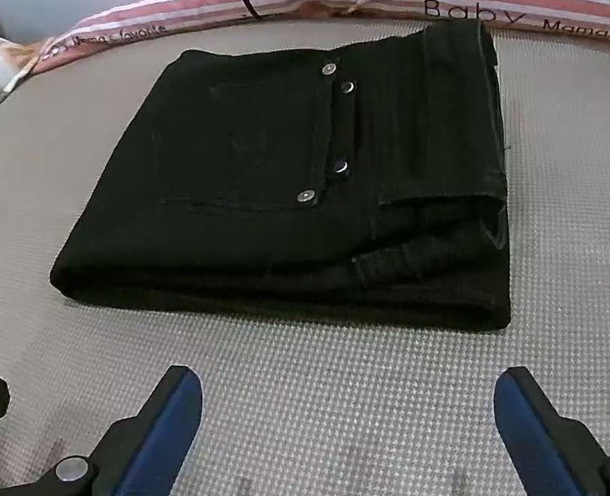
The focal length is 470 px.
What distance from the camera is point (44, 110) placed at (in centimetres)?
48.8

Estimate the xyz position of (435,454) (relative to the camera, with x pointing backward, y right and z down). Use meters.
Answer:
(-0.176, 0.053, 0.086)

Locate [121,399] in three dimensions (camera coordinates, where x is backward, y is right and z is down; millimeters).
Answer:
(-223, -97, 78)

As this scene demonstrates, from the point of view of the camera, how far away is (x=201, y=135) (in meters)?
0.30

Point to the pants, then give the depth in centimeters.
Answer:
[305, 197], 24.1 centimeters

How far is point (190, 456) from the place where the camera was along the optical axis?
19.7 cm

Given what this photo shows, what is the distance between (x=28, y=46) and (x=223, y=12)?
1.283 ft

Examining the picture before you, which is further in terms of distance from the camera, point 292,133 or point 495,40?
point 495,40

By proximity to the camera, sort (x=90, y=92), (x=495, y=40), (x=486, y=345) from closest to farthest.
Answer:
(x=486, y=345)
(x=495, y=40)
(x=90, y=92)

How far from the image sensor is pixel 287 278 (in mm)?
223

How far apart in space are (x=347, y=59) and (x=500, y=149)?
136 mm

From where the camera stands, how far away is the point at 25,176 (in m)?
0.40

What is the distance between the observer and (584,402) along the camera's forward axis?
17.1cm

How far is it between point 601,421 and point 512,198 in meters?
0.14

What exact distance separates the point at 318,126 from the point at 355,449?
182 millimetres

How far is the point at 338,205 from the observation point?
8.99 inches

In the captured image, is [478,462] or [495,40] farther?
[495,40]

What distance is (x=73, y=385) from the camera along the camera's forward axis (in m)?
0.23
